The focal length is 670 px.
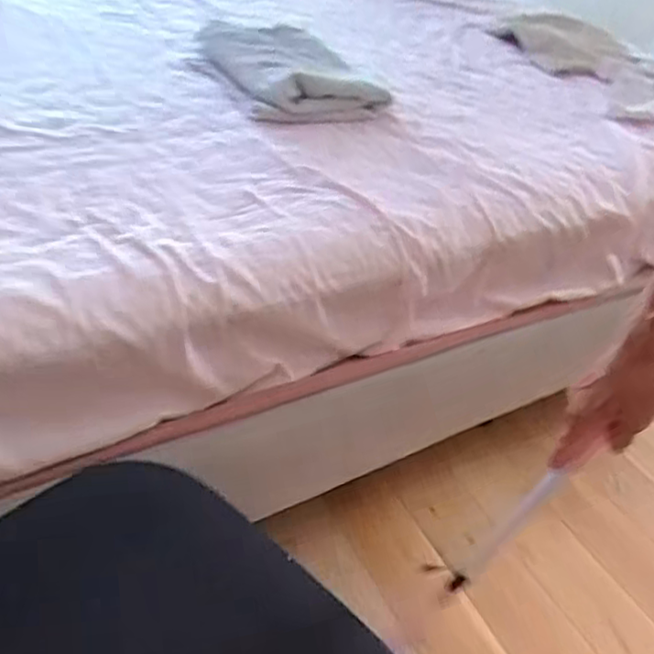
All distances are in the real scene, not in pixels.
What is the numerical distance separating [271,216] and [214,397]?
9.59 inches

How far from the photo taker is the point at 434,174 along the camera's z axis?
1011 millimetres

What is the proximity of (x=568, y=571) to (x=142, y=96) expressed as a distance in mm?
956

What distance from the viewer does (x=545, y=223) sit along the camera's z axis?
3.185ft

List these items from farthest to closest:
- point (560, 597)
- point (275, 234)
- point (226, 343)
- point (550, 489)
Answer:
point (560, 597) > point (275, 234) > point (226, 343) > point (550, 489)

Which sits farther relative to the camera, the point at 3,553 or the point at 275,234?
the point at 275,234

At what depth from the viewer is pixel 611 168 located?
3.717ft

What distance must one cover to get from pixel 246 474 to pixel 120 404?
8.25 inches

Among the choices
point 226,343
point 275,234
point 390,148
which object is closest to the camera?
point 226,343

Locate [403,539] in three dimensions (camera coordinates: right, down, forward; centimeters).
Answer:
(11.1, 30.8, 97.6)

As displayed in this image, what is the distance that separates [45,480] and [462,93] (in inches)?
40.78

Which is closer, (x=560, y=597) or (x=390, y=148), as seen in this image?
(x=560, y=597)

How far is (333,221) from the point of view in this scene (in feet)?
2.86

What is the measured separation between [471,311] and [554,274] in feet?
0.51

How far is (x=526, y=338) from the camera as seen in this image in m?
1.03

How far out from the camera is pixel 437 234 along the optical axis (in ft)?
2.90

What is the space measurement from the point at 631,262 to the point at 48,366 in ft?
2.91

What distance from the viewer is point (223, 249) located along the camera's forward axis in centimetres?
77.8

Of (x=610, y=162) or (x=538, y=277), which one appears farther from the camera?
(x=610, y=162)

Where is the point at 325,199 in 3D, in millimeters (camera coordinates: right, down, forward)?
(-2, -173, 912)

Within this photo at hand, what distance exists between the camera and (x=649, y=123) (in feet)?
4.09

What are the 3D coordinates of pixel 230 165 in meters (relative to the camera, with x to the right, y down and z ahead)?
(-0.136, -0.228, 0.947)

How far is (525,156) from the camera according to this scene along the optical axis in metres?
1.12
